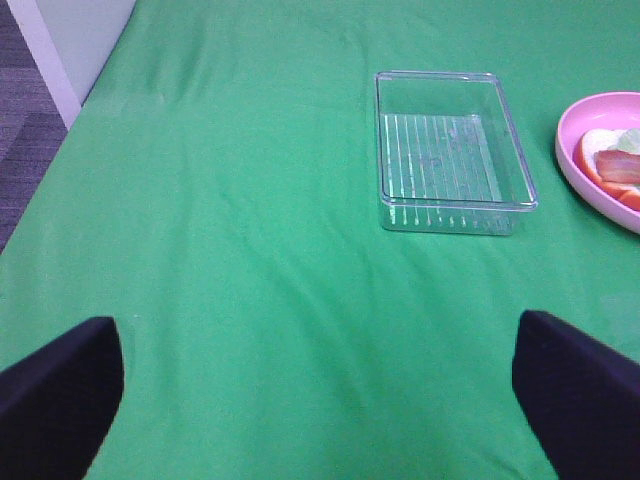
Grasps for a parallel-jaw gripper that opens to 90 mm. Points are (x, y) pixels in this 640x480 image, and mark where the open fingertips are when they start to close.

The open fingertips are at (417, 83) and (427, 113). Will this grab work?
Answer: Yes

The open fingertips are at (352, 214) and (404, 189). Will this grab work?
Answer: Yes

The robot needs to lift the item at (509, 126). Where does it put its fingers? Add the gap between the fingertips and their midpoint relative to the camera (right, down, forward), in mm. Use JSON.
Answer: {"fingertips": [[474, 140], [516, 114]], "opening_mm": 70, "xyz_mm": [189, -97, 528]}

